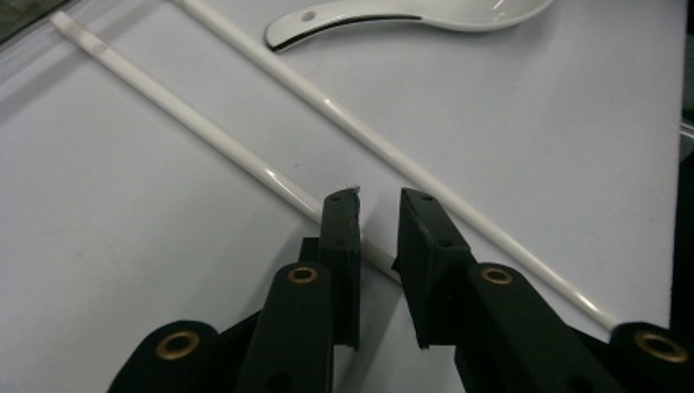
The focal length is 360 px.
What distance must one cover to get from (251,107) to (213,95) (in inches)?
0.65

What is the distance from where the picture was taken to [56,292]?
0.105 m

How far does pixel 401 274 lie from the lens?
94 millimetres

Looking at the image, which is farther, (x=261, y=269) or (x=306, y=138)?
(x=306, y=138)

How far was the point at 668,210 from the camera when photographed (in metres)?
0.131

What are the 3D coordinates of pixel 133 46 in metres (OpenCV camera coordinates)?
(-0.092, -0.065, 0.152)

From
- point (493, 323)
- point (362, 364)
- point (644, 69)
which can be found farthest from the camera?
point (644, 69)

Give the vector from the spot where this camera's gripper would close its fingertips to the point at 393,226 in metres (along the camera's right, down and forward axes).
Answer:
(0.006, 0.003, 0.008)

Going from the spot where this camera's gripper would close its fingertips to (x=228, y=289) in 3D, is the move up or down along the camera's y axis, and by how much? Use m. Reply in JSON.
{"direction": "down", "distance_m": 0.021}

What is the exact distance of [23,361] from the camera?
9.7 centimetres

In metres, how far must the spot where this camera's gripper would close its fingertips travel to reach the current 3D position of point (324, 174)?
0.029

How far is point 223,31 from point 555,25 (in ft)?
0.528

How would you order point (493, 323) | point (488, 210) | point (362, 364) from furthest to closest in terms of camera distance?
point (488, 210)
point (362, 364)
point (493, 323)

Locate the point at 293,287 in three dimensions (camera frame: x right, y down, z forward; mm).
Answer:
(-10, 17, 65)

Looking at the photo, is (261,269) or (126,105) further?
(126,105)

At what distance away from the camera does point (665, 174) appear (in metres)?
0.139

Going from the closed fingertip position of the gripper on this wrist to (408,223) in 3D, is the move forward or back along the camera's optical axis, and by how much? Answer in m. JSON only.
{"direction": "back", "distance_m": 0.027}

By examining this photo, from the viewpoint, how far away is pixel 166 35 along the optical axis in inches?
6.14

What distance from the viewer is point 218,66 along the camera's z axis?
0.150m

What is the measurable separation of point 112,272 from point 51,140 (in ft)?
0.197

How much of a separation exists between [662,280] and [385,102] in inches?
4.56

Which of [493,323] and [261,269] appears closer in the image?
[493,323]

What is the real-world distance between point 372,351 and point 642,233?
10.6cm

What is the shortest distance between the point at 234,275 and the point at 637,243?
0.454 feet

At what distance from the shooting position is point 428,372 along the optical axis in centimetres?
10.2

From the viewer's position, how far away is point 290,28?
0.494 ft

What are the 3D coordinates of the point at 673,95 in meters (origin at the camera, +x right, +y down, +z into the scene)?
(0.146, -0.045, 0.158)
